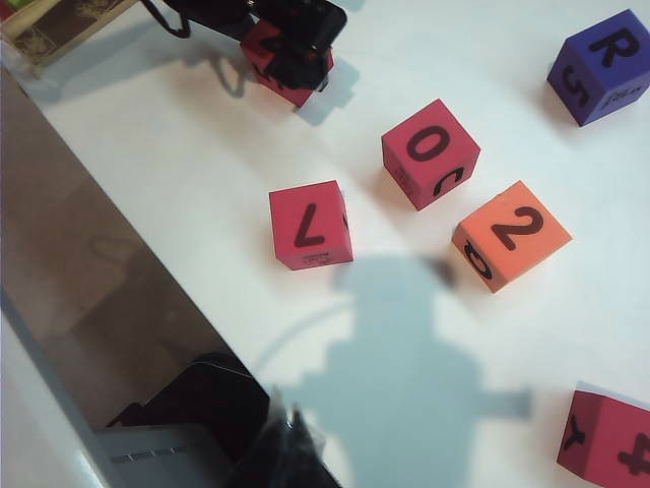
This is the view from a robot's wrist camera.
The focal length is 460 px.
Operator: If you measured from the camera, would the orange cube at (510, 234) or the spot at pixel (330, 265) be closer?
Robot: The orange cube at (510, 234)
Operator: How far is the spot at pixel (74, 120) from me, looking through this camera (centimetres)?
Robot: 43.9 centimetres
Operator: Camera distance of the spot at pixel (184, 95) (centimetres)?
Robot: 42.8 centimetres
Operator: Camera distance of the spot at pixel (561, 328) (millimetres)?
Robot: 331 millimetres
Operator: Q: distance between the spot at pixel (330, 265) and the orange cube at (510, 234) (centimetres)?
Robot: 13.6 centimetres
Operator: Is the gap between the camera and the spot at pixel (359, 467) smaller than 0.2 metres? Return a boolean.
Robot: False
